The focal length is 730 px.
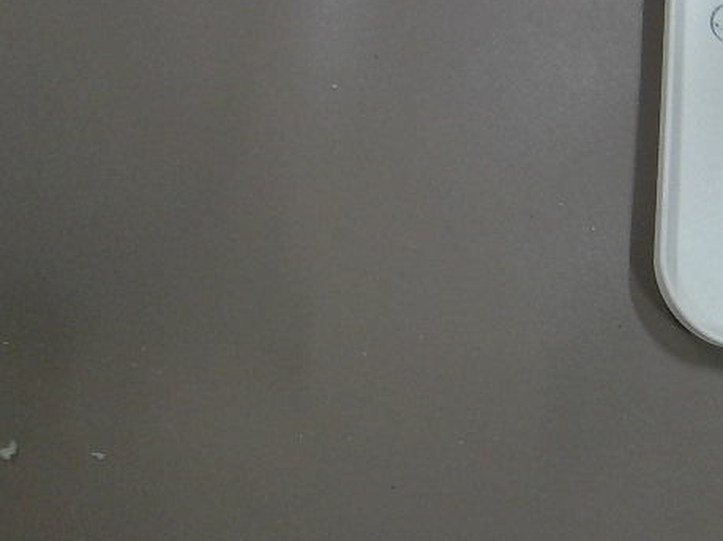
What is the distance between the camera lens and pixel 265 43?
1.017 feet

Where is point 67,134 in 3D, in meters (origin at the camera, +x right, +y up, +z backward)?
(-0.111, 0.051, -0.286)

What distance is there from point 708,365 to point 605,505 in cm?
7.7

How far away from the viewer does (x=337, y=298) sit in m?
0.285

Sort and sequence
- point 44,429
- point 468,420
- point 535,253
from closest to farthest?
point 44,429 → point 468,420 → point 535,253

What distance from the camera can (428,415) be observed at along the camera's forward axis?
27.9 cm

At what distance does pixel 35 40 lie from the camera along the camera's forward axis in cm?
29.4

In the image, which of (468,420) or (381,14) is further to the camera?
(381,14)

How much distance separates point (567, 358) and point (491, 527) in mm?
73

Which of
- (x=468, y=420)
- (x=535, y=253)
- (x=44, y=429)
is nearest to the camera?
(x=44, y=429)

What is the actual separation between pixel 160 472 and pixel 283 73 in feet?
0.535

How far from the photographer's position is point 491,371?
287 mm

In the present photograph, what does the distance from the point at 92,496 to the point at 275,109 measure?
0.159 m

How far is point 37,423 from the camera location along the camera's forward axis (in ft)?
0.845

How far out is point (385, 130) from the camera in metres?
0.308

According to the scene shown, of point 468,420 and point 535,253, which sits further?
point 535,253

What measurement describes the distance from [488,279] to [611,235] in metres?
0.062

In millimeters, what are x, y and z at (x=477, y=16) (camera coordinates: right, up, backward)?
(53, 116, -331)

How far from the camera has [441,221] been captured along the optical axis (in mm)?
301

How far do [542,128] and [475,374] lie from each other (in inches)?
4.54

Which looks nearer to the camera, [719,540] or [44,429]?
[44,429]

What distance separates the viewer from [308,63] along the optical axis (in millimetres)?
311

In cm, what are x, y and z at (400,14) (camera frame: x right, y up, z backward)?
(1.7, 11.4, -32.5)
